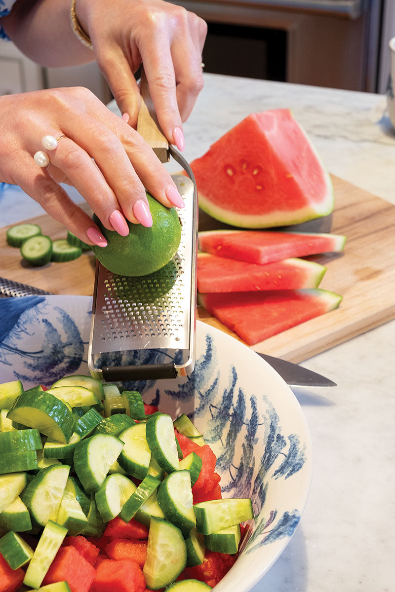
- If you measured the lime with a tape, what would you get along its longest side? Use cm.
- It comes to about 5.7 centimetres.
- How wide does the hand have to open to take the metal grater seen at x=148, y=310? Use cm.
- Just about 7.2 centimetres.
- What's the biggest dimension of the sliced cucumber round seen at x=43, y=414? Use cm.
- About 3.8 centimetres.
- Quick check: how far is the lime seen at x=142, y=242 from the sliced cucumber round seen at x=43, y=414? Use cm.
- About 13.2 centimetres.
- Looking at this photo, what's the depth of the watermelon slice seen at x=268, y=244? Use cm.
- The camera is 79.8 centimetres from the watermelon slice seen at x=268, y=244.
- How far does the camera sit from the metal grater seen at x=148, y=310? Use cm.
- Roughly 62.9 centimetres from the viewpoint.
